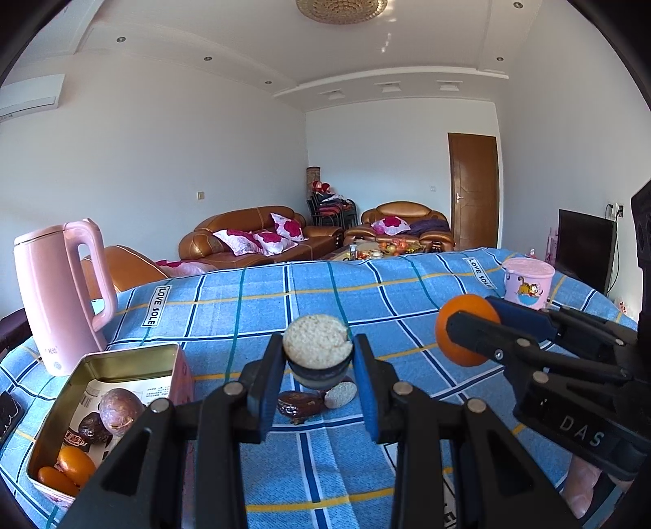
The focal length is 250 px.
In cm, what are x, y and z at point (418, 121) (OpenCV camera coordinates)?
(170.4, -267.3, 336.3)

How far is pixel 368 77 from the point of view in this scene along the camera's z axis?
8.854 feet

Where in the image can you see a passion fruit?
[120,411]

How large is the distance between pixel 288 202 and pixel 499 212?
3.617 meters

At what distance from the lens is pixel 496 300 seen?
0.132 meters

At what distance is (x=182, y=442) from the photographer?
0.198 ft

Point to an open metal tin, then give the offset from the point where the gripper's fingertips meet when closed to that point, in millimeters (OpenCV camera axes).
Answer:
(122,362), offset (-235, 66, 86)

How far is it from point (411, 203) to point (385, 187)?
0.616 meters

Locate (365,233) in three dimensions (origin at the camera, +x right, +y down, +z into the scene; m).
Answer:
(0.646, -0.608, 3.317)

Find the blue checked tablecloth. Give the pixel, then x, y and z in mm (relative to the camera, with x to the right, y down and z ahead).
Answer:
(261, 301), at (-90, 36, 380)

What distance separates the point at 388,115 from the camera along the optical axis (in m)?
3.533

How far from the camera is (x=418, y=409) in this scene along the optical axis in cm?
6.6

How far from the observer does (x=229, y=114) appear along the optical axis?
2.583m

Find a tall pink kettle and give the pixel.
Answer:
[61, 297]

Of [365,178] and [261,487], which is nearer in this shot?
[261,487]

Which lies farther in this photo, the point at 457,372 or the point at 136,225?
the point at 136,225

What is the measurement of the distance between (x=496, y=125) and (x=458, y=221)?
1.954m

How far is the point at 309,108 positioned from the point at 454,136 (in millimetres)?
2674

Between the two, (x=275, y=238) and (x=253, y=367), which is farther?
(x=275, y=238)

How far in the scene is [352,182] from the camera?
13.610ft

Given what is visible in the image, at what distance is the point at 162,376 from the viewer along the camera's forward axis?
9.29 inches

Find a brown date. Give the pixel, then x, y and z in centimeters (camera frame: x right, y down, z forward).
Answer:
(299, 407), at (-1.5, 10.5, 18.3)
